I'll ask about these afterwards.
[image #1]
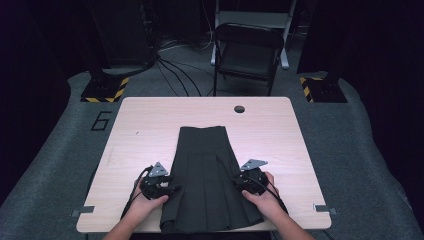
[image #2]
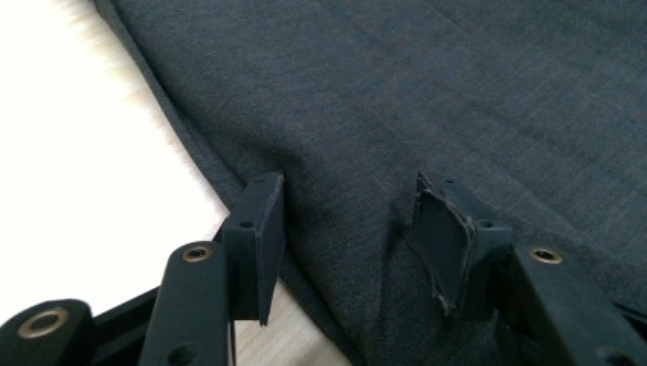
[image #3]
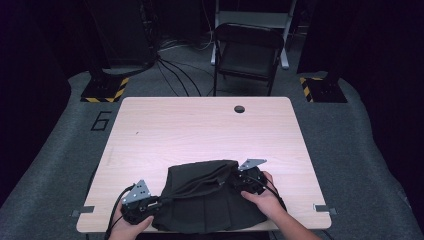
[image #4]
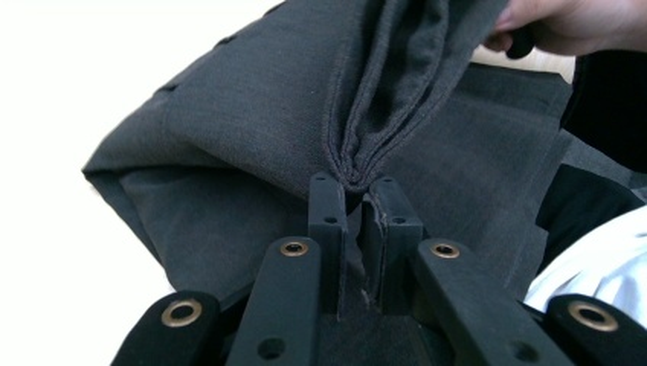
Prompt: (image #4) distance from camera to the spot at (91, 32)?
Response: 0.284 m

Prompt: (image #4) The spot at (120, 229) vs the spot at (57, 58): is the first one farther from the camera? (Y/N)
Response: N

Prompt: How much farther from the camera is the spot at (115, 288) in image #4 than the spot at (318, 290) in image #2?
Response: 0.066 m

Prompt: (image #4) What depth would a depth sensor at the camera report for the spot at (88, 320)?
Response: 0.163 m

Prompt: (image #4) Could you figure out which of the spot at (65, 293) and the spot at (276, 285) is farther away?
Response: the spot at (65, 293)

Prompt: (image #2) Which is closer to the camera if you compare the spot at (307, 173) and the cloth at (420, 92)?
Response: the spot at (307, 173)

